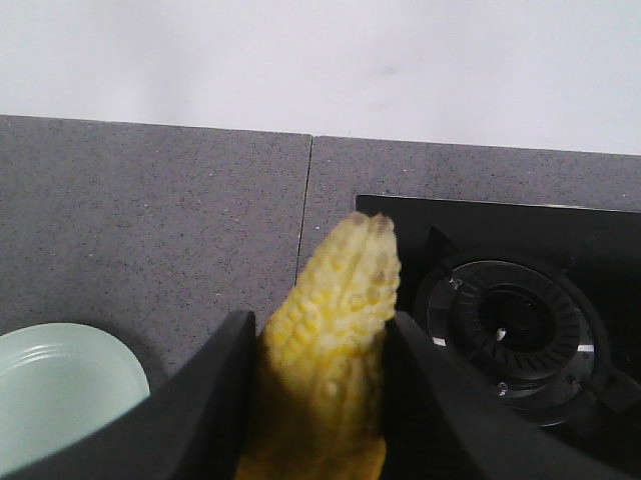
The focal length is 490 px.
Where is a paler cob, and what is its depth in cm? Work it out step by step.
Location: (341, 290)
Endpoints: (258, 343), (382, 352)
Size in pixels = sqrt((382 - 258)^2 + (352 - 343)^2) = 124 px
Real size ≈ 2.8 cm
Distance from the camera = focal length * real size / size in pixels = 490 * 2.8 / 124 = 11.1 cm
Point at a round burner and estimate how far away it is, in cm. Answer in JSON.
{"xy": [511, 319], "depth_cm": 44.9}
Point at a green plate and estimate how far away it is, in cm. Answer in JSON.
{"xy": [59, 390], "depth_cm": 43.2}
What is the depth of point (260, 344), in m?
0.112
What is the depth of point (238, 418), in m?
0.101
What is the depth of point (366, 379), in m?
0.103
